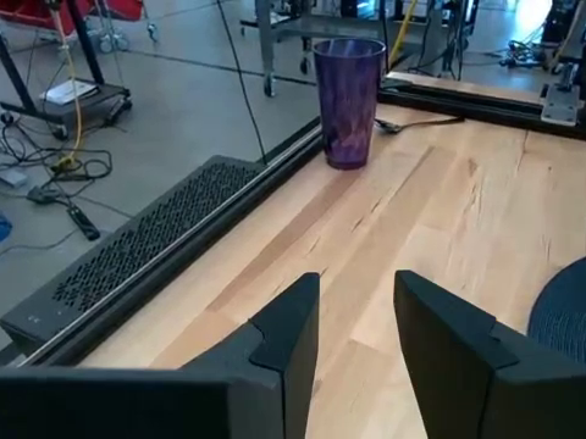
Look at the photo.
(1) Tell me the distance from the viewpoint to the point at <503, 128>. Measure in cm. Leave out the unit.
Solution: 63.6
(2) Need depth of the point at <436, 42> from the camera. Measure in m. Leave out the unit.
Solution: 2.598
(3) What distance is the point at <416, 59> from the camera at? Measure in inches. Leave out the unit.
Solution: 102.7
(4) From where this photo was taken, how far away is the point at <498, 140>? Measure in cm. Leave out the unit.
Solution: 60.2
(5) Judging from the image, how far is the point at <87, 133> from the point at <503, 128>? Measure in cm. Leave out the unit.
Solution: 275.6
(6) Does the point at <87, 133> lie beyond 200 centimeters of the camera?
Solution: yes
